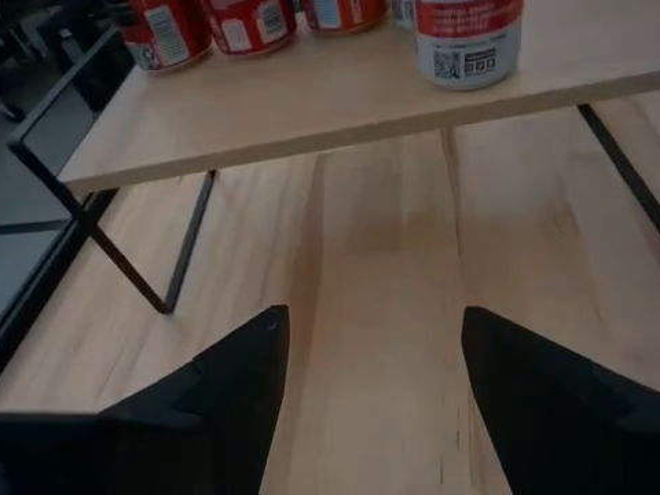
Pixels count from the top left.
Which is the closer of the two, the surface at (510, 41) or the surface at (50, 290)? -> The surface at (510, 41).
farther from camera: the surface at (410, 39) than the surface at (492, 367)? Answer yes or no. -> Yes.
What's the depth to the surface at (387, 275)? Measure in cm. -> 35.4 centimetres.
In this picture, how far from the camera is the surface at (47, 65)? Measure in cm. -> 350.3 centimetres.
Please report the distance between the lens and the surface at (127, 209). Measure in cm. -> 50.4 centimetres.
